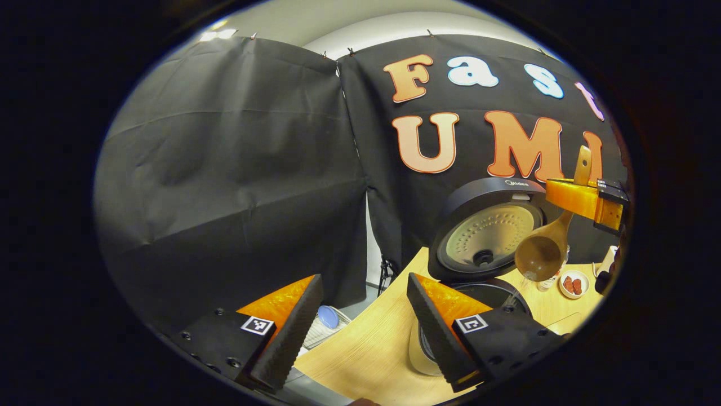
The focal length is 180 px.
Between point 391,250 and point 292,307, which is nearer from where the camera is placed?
point 292,307

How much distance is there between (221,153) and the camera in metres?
0.444

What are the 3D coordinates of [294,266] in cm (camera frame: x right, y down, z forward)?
(-28.5, 30.1, 70.5)

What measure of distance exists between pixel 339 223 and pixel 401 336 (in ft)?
2.252

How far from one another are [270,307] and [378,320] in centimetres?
48.4

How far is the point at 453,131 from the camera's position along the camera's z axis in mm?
665

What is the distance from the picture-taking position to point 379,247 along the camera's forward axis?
3.986 feet

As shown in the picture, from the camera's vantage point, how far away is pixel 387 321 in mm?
424

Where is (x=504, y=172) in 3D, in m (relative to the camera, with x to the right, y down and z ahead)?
(0.588, -0.151, 0.551)

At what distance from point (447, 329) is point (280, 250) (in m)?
0.696

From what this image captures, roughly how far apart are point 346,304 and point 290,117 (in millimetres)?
1365

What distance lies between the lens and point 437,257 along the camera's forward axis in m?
0.299

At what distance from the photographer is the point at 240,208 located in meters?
0.508

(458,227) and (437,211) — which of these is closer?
(458,227)

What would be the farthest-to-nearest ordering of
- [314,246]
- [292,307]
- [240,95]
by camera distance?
[314,246], [240,95], [292,307]

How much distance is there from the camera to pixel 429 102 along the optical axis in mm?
692

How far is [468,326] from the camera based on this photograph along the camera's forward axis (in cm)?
5.6

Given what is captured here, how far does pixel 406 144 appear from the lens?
861 millimetres

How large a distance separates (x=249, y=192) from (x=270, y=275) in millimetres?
377

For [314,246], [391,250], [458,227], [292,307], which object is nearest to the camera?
[292,307]

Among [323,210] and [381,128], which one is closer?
[323,210]

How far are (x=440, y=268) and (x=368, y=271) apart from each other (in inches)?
44.07

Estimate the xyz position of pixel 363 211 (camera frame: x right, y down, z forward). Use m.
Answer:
(0.016, 0.045, 1.103)
